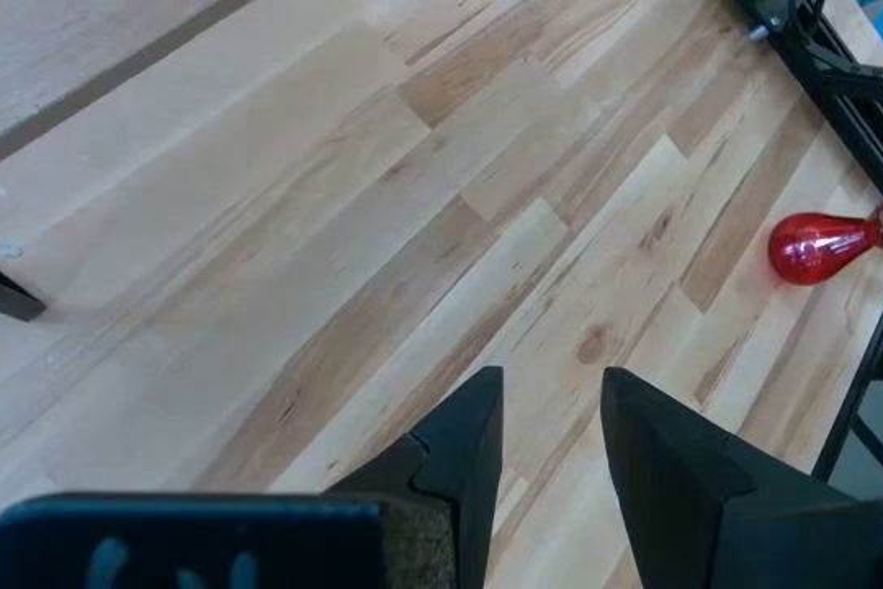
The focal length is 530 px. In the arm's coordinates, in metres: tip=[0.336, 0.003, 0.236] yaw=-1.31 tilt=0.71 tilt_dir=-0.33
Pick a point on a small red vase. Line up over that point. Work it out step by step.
Small red vase: at (820, 242)
Spot straight below the gripper: (360, 410)
Error right in the image: about 0.379 m
Error up in the image: about 0.145 m
Image right, in the arm's axes = (cos(yaw), sin(yaw)) = (cos(-1.31), sin(-1.31)) = (0.258, -0.966)
Image up, in the arm's axes = (-sin(yaw), cos(yaw)) = (0.966, 0.258)
Move = error right * image right + error up * image up = 0.379 * (0.258, -0.966) + 0.145 * (0.966, 0.258) = (0.238, -0.329) m
New position = tip + move = (0.336, 0.003) + (0.238, -0.329) = (0.574, -0.326) m
Length of the move = sqrt(0.238^2 + (-0.329)^2) = 0.406 m
Lined up before moving (within 0.02 m)? 0.406 >= 0.02, so no
